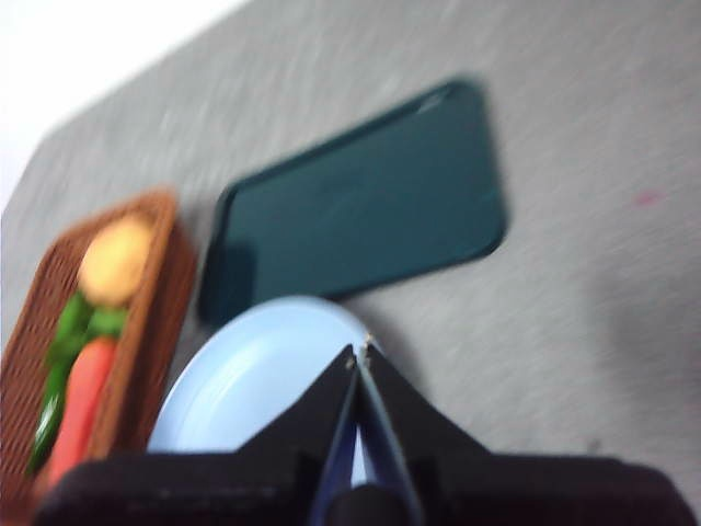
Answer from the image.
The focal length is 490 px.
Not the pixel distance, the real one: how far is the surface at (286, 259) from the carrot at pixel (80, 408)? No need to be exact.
About 8 inches
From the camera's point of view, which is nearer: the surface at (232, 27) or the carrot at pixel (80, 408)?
The carrot at pixel (80, 408)
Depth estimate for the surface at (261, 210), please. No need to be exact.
About 17 inches
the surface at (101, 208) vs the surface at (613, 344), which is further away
The surface at (101, 208)
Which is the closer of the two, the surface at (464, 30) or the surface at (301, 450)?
The surface at (301, 450)
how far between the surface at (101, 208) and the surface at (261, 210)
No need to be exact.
About 13 inches
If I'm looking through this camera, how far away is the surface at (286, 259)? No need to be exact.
About 15 inches
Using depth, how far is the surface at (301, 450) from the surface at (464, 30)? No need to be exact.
About 16 inches
